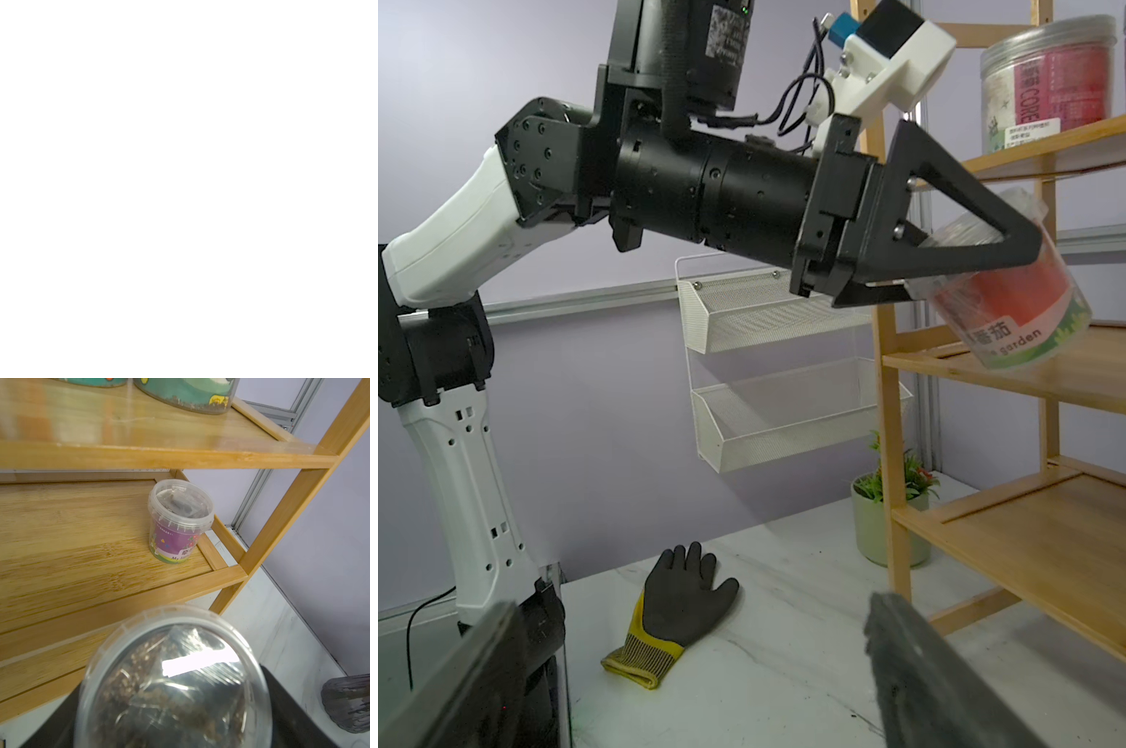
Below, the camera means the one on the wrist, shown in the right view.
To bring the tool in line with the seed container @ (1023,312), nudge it right.
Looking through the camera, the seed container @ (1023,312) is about 23.5 centimetres away.
